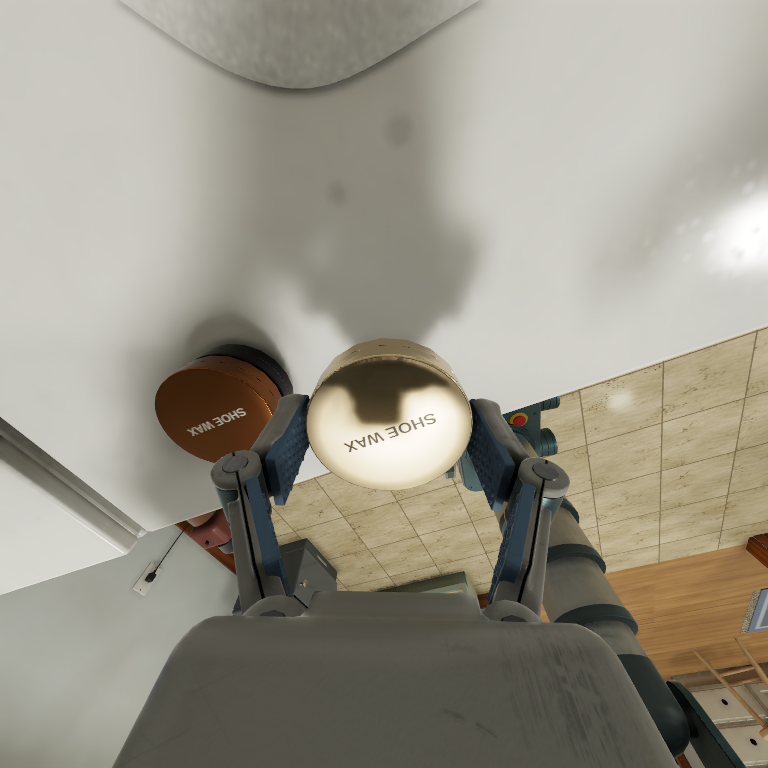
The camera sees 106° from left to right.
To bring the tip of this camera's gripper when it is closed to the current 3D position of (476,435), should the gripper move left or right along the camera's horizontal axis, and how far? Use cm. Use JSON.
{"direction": "right", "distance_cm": 3.8}

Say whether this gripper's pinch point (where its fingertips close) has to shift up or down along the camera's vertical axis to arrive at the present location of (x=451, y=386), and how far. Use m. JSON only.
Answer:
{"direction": "up", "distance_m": 0.019}

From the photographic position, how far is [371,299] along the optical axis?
190 millimetres

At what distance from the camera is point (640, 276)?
18.3 cm

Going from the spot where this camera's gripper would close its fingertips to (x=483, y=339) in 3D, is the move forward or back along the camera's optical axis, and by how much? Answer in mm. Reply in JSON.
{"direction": "forward", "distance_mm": 68}

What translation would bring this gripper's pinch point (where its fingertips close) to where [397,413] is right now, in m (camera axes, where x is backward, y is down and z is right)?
(0.011, -0.007, 0.004)

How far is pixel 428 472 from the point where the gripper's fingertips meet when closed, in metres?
0.031

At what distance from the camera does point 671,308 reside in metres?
0.192

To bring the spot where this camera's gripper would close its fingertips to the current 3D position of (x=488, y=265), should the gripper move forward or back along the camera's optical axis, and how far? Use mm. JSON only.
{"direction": "forward", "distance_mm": 45}

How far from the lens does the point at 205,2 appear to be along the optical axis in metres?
0.123

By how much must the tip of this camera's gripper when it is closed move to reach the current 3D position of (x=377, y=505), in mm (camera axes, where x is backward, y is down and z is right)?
(-1396, 633, -37)

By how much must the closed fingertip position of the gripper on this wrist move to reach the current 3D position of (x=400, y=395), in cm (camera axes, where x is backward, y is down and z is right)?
(1.5, -1.5, 0.5)

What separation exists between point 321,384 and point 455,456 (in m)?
0.071

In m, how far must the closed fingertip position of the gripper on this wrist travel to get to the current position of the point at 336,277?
0.107

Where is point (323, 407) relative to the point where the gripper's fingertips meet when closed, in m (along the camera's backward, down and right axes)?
(0.012, -0.010, -0.028)

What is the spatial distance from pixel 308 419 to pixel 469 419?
0.233ft

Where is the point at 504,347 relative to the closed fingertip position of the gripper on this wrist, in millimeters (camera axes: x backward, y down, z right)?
(-71, -46, 85)

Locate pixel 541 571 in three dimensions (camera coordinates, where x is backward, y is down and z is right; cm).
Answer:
(-7.4, 4.8, 4.1)

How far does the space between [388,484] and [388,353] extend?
0.071m

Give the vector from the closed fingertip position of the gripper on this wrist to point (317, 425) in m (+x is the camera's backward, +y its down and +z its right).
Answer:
(0.007, -0.001, -0.032)
